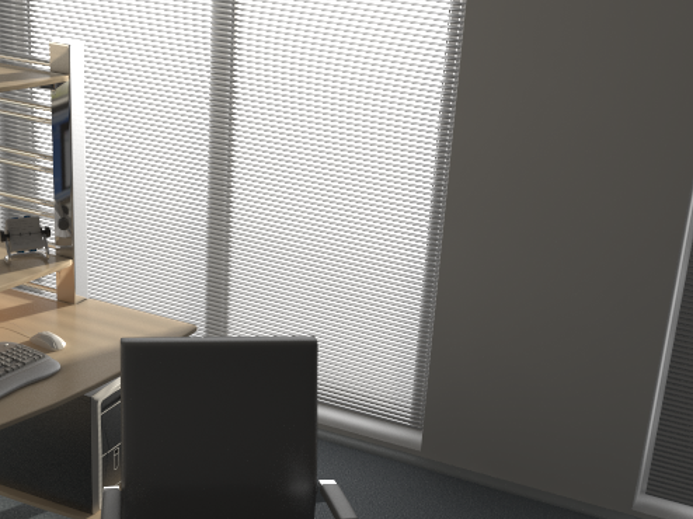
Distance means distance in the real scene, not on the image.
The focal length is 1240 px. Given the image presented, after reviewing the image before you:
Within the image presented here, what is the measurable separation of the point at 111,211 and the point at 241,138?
2.31 ft

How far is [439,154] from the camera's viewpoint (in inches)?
171

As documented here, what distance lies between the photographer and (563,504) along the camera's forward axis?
4410 millimetres

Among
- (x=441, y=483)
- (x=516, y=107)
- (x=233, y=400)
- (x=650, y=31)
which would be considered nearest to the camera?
(x=233, y=400)

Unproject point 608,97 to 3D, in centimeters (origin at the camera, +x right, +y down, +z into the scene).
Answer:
(82, -51, 395)

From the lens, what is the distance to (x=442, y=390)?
4516 millimetres

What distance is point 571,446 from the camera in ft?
14.3

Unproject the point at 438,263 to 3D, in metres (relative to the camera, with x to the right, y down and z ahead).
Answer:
(0.33, 0.01, 4.44)

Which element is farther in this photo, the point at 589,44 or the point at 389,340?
the point at 389,340

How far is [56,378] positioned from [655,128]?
1.98 metres

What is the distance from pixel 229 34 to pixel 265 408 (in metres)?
1.91

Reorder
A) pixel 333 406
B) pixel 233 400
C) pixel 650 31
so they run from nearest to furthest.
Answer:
1. pixel 233 400
2. pixel 650 31
3. pixel 333 406

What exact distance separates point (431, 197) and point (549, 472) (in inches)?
42.3

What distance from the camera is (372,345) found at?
4656 mm

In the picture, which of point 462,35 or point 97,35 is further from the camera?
point 97,35

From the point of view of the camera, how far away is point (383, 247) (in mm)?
4533

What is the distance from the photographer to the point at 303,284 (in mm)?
4703

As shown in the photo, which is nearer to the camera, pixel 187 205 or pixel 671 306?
pixel 671 306

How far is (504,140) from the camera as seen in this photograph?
4.14 metres

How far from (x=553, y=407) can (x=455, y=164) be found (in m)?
0.92

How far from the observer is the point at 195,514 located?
3.07 meters

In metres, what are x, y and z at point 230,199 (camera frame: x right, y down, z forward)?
(-0.44, -0.23, 4.75)

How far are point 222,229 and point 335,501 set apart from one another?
2.05 m
